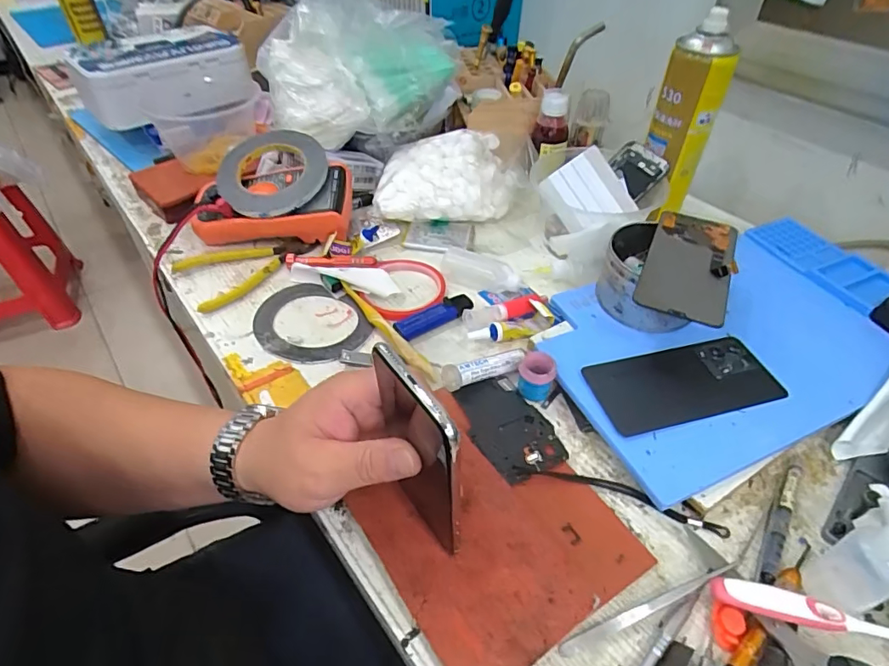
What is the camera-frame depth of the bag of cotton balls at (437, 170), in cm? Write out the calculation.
Edge pixels: (377, 183), (518, 185)
Real size across the line of sight ≈ 17.5 cm
Size in the image = sqrt((518 - 377)^2 + (185 - 183)^2) = 141 px
Focal length ≈ 510 px
Depth = focal length * real size / size in the image = 510 * 17.5 / 141 = 63.3 cm
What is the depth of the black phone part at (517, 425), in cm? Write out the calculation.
Edge pixels: (470, 385), (544, 470)
Real size across the line of sight ≈ 9.2 cm
Size in the image = sqrt((544 - 470)^2 + (470 - 385)^2) = 113 px
Depth = focal length * real size / size in the image = 510 * 9.2 / 113 = 41.5 cm
